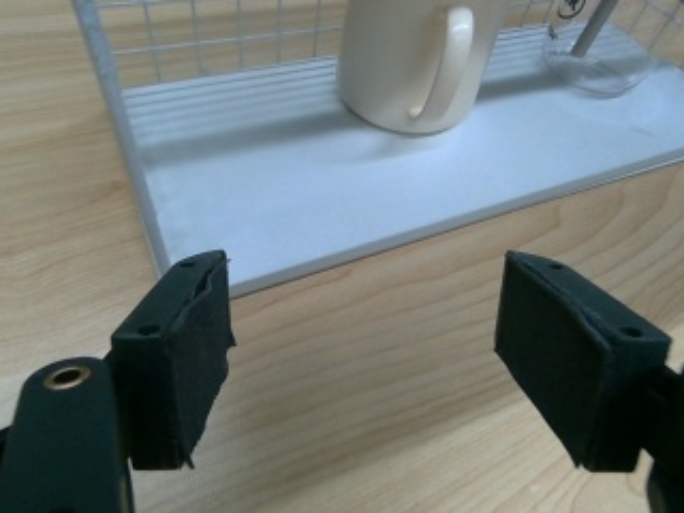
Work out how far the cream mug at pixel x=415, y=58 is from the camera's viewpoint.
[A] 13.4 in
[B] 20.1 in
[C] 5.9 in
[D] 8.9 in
[D] 8.9 in

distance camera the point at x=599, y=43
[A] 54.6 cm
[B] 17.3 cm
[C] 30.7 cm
[C] 30.7 cm

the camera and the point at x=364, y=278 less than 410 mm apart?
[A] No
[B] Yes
[B] Yes

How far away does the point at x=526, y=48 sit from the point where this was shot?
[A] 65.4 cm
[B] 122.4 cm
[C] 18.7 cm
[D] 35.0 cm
[D] 35.0 cm

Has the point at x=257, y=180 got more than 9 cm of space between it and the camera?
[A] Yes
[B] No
[A] Yes

